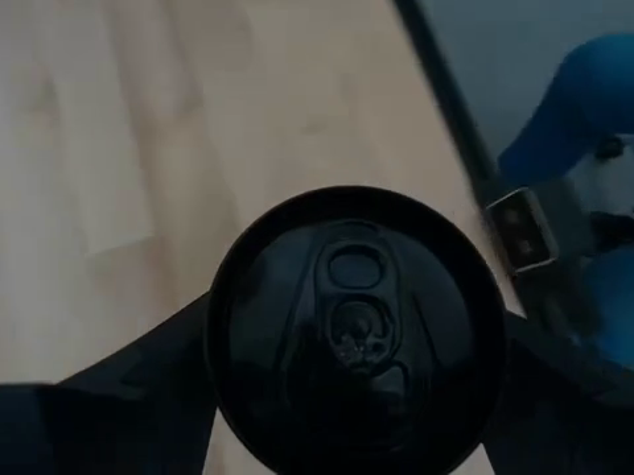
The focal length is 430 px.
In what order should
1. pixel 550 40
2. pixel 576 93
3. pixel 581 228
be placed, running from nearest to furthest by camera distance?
pixel 581 228, pixel 576 93, pixel 550 40

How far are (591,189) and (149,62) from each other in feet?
3.555

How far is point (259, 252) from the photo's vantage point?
0.090 meters

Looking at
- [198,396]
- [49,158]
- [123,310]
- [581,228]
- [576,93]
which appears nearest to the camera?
[198,396]

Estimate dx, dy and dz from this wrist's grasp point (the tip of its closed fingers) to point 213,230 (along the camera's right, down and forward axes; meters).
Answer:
(-0.074, -0.025, 0.163)

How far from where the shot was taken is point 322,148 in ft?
0.957

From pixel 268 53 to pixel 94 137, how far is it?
13.4cm

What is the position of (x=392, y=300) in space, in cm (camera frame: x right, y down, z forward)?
(1.5, 1.3, 8.6)

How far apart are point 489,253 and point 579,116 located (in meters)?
0.613

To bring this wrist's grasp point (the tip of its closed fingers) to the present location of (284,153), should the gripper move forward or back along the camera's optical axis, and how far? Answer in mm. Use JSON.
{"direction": "forward", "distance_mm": 179}

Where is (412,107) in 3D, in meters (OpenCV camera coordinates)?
(0.068, -0.092, 0.304)

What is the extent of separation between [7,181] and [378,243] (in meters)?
0.283

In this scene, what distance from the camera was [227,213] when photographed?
27.6cm

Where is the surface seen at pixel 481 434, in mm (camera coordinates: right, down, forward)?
(31, 38, 81)

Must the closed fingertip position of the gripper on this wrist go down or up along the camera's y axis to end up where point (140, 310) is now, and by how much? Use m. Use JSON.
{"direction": "down", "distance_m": 0.024}

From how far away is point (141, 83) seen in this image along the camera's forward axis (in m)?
0.294

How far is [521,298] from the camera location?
0.889 ft

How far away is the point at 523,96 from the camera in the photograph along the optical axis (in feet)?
3.645

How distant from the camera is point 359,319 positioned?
3.34 inches

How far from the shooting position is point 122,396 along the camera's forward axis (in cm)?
5.5

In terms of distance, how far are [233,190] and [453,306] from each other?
21.4 centimetres

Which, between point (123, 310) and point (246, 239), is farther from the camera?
point (123, 310)

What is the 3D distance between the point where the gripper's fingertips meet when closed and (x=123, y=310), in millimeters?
195

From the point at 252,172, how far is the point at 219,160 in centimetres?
2.4

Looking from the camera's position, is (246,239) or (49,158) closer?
(246,239)

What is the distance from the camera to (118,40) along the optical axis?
0.989 ft
